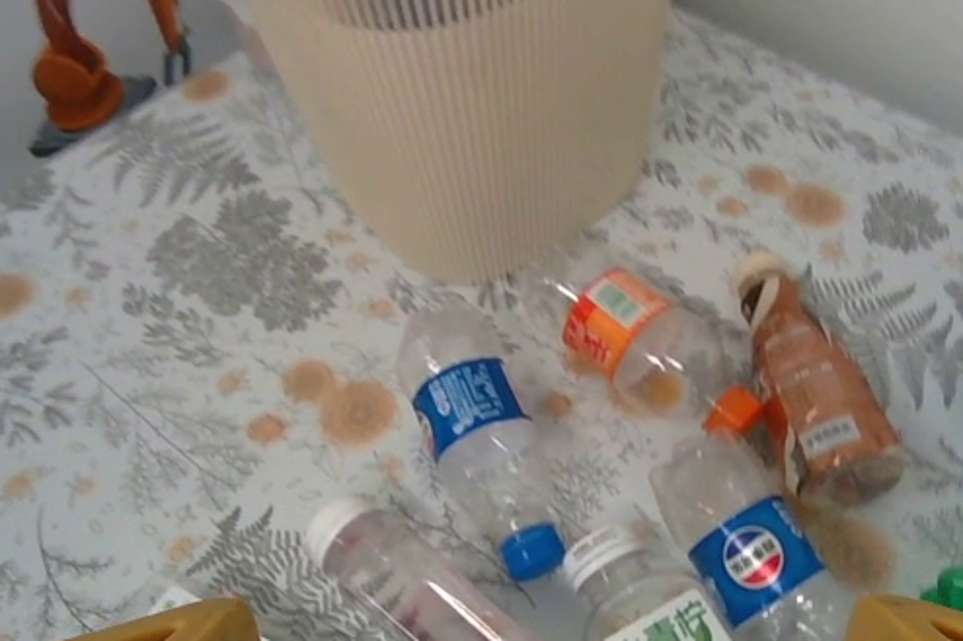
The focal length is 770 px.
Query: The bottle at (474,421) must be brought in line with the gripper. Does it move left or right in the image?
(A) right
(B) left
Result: (A)
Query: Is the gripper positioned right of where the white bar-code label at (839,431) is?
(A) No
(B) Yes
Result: (A)
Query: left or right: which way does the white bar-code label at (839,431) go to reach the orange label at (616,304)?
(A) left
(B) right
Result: (A)
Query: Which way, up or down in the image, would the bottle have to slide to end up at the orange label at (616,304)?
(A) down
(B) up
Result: (B)
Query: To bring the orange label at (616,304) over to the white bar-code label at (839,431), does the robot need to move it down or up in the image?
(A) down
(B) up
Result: (A)
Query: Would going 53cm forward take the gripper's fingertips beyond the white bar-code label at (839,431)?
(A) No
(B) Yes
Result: (B)
